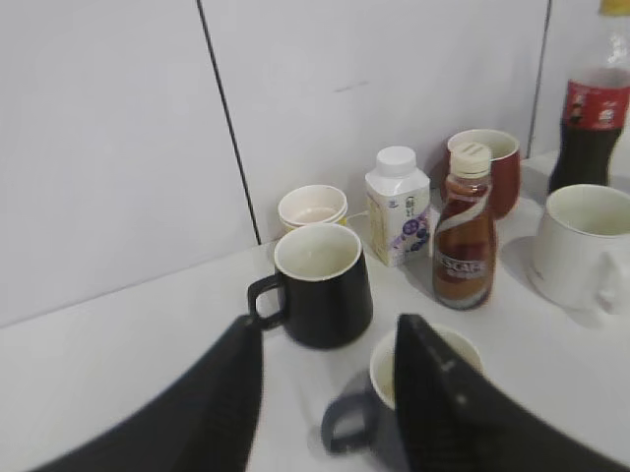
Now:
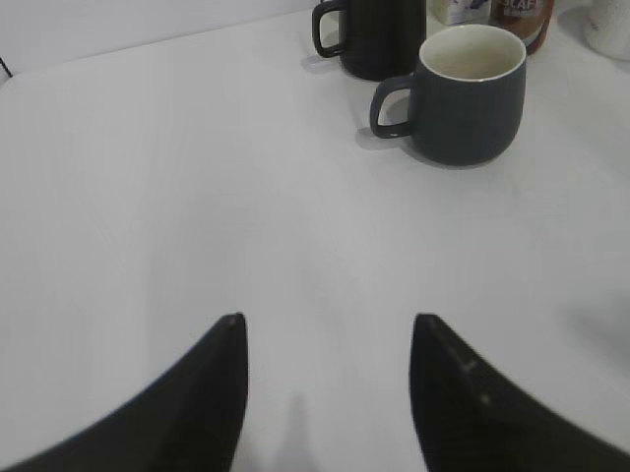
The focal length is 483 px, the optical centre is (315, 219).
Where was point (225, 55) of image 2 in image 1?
[156, 317]
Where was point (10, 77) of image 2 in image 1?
out of view
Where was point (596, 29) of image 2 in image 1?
[541, 277]
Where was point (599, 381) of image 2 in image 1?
out of view
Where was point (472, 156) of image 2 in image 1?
out of view
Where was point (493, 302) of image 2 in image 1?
out of view
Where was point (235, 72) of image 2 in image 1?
[167, 342]
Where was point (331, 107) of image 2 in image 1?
[276, 394]
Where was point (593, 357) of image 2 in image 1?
out of view
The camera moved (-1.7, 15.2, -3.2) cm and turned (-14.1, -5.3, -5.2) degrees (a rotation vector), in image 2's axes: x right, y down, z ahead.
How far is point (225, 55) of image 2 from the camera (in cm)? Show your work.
In image 1: (156, 317)
Lens distortion: small
Without the rotation = (156, 317) rotated by (14.1, 5.3, 5.2) degrees = (204, 184)
Parallax in y = 184 - 55 = 129 px
Pixels from centre = 184 - 219 = -35 px
Depth = (focal length × move down - pixels from centre × move ahead) / parallax = (483 × 15.2 - (-35) × (-3.2)) / 129 = (7341.6 - 112) / 129 = 7229.6 / 129 = 56.0 cm
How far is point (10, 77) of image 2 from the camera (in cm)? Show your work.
In image 1: out of view, so can't triangulate
Depth by eye ≈ 59.2 cm
